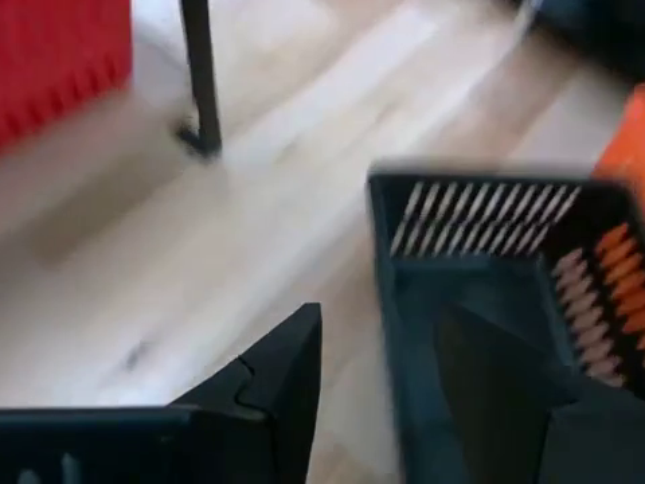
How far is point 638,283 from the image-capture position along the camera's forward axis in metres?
0.161

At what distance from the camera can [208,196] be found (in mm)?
205

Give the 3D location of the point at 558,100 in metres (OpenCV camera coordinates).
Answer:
(0.149, -0.089, 0.268)

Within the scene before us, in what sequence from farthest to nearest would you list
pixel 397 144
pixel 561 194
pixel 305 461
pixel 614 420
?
pixel 397 144 → pixel 561 194 → pixel 305 461 → pixel 614 420

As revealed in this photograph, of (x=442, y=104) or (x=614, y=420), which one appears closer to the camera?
(x=614, y=420)

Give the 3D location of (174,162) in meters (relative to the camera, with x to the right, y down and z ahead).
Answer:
(-0.071, -0.038, 0.212)

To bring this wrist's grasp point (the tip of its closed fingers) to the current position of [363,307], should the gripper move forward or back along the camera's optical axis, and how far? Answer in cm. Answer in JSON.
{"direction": "forward", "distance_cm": 8.1}

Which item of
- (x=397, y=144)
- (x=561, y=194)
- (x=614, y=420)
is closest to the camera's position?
(x=614, y=420)

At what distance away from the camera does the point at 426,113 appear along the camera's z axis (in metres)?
0.249

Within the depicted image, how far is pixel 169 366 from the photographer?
0.169 metres

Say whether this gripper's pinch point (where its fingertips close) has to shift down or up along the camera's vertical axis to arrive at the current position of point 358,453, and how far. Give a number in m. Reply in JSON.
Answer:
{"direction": "down", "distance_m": 0.060}

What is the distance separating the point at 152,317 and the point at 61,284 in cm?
4.0

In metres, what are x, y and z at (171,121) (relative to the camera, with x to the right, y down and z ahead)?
(-0.076, -0.061, 0.223)

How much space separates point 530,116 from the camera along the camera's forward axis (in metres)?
0.258

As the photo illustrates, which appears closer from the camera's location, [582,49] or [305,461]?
[305,461]

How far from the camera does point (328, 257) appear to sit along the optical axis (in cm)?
19.9

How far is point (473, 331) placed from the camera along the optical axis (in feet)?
0.278

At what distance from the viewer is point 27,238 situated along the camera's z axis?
185mm

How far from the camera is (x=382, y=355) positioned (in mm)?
181

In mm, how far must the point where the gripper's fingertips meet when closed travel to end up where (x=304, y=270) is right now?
88

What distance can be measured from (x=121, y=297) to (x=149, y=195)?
49 mm

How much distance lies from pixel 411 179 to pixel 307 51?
14.2 centimetres

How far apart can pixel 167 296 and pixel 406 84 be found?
0.590ft

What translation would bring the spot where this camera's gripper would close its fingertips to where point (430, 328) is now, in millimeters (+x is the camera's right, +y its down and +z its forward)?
(33, 17, 78)

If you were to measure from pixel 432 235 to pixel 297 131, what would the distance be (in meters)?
0.093

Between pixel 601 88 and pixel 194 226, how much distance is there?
0.271m

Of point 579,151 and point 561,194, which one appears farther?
point 579,151
